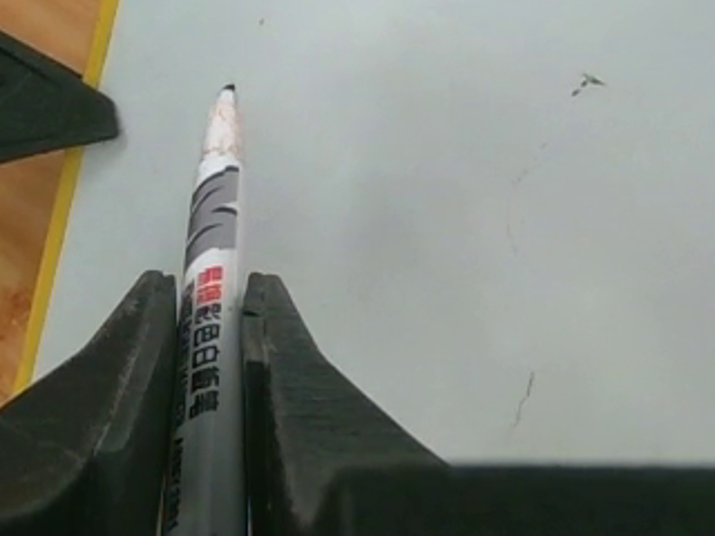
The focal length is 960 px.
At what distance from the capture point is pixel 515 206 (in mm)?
254

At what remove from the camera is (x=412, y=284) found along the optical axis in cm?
27.2

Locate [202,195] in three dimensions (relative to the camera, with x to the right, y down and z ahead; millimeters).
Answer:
(-27, -13, 166)

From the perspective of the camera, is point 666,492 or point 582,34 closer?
point 666,492

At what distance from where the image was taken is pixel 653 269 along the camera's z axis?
0.818ft

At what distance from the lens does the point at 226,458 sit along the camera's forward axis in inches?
4.30

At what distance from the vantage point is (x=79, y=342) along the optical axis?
0.319m

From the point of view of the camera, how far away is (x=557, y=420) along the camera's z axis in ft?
0.897

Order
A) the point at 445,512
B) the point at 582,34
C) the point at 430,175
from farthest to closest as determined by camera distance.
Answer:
the point at 430,175 → the point at 582,34 → the point at 445,512

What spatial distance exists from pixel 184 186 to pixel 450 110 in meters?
0.083

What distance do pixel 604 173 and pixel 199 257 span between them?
12.9cm

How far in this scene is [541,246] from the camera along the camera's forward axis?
0.840ft

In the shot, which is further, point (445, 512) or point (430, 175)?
point (430, 175)

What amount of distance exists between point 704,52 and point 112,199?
172 millimetres

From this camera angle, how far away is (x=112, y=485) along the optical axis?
0.252 feet

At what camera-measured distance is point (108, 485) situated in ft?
0.245

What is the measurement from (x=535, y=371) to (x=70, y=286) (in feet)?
0.492

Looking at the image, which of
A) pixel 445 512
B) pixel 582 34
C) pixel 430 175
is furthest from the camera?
pixel 430 175

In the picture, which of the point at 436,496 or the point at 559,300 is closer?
the point at 436,496

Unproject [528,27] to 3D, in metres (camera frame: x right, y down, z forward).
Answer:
(0.042, -0.059, 0.237)

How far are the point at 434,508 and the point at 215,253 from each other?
11.9 centimetres

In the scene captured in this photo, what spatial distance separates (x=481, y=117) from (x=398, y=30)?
3.1cm

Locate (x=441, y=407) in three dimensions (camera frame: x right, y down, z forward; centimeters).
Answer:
(2.3, 3.9, 28.3)
